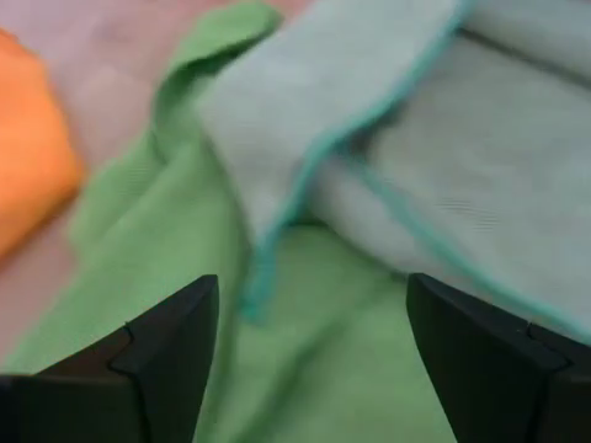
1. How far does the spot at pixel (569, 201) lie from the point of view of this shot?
about 20.7 centimetres
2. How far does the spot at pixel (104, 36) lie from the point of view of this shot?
about 27.1 centimetres
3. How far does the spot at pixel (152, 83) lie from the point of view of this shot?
about 25.2 centimetres
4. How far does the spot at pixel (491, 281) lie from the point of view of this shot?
about 17.7 centimetres
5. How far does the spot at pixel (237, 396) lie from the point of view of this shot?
about 13.9 centimetres
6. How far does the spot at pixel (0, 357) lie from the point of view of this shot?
about 17.2 centimetres
